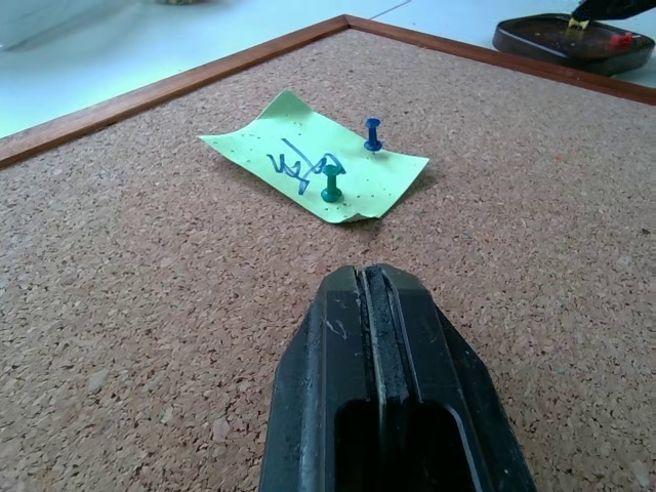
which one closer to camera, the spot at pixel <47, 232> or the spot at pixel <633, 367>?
the spot at pixel <633, 367>
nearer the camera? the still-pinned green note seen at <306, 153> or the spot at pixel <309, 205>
the spot at pixel <309, 205>
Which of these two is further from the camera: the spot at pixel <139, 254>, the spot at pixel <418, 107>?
the spot at pixel <418, 107>
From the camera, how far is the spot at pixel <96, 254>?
around 12.5 cm
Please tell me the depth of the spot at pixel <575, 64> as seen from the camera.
around 24.7 cm
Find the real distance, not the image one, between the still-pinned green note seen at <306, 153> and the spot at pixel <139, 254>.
around 7.7 cm
